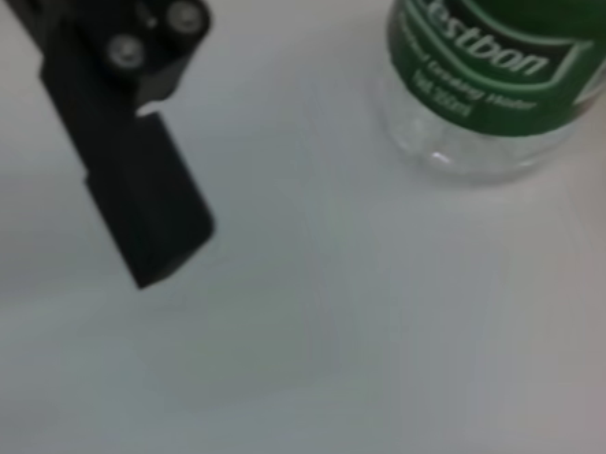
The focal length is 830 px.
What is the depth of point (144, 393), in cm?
21.8
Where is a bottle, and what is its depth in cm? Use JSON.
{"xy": [509, 66], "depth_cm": 18.7}
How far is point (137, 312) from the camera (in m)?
0.225
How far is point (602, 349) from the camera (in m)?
0.225
